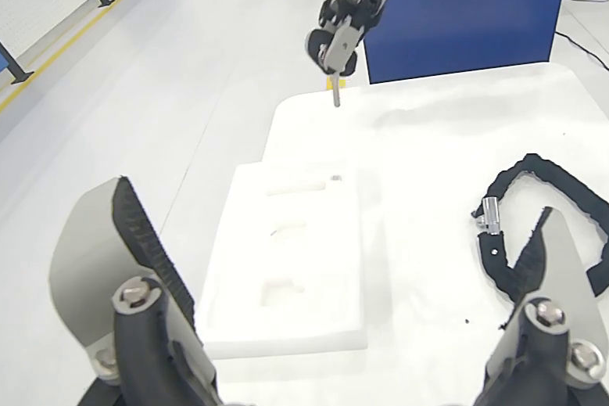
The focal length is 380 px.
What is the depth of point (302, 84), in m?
2.001
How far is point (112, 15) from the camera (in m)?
3.412
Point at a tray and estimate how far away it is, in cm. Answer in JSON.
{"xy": [294, 328], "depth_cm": 41.6}
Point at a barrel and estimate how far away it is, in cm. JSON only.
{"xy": [492, 213], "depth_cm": 47.6}
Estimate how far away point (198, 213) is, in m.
1.497
